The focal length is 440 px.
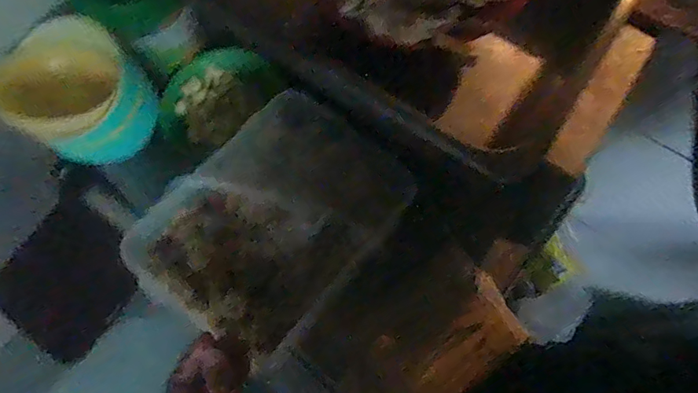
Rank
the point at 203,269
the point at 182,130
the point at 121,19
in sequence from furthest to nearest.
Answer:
the point at 182,130 > the point at 121,19 > the point at 203,269

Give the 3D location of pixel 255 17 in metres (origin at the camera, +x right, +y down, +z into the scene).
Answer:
(-0.128, -0.244, 0.601)

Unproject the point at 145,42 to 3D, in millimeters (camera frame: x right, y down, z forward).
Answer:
(-271, -205, 588)

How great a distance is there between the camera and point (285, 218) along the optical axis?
535mm

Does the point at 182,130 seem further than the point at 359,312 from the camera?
Yes

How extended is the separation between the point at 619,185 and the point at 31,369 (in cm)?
102.3

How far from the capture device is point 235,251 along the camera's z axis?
1.709ft

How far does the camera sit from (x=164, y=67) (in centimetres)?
60.5

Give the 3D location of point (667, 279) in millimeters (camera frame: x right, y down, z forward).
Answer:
(590, 153, 816)

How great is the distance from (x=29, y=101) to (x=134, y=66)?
126 millimetres

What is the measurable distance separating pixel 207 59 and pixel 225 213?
238 mm

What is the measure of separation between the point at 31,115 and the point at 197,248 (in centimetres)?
25.4

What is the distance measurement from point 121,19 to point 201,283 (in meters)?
0.357

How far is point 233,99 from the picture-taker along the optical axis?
0.634 m

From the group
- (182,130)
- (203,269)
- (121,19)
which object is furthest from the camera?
(182,130)

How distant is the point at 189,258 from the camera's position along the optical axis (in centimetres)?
50.4

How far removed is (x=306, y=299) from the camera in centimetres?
53.1

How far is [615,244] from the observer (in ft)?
2.818

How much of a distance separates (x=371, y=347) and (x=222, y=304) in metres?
0.183

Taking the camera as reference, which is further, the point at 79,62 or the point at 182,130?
the point at 182,130

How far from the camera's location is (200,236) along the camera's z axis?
514mm

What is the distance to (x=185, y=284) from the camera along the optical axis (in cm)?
49.7
